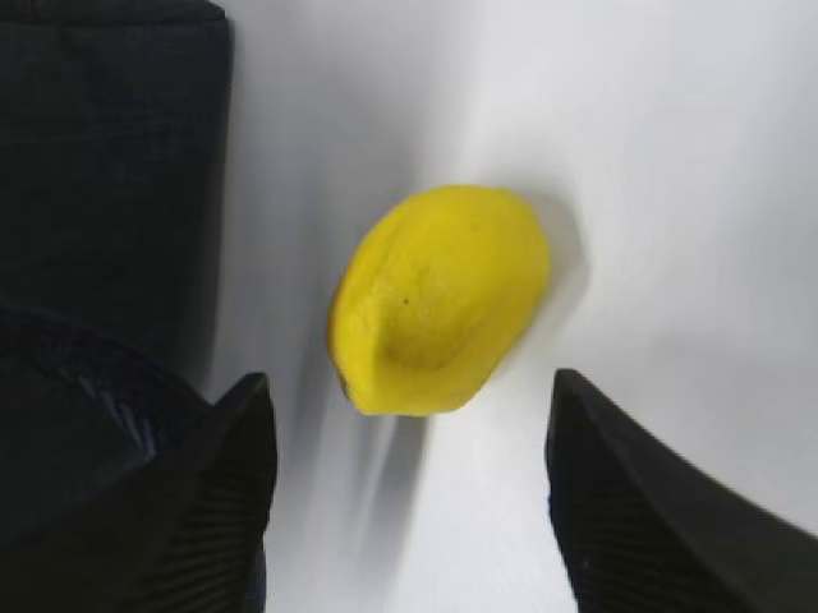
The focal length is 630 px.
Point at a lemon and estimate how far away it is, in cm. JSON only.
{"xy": [439, 299], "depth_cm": 14.1}
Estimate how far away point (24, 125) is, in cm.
15.4
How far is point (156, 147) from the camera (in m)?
0.190
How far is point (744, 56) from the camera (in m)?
0.152
